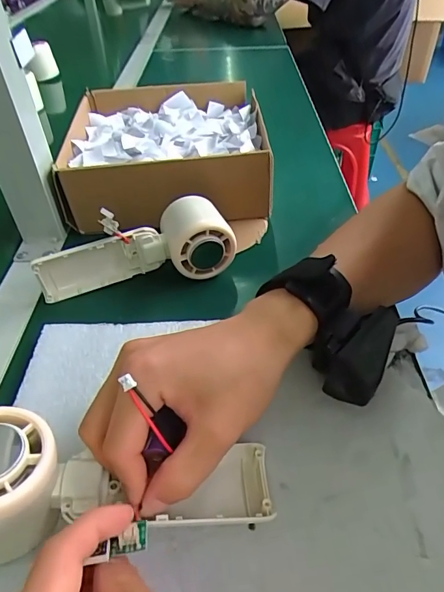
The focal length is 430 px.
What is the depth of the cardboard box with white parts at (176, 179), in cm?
48.4
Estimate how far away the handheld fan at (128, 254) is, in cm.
36.5
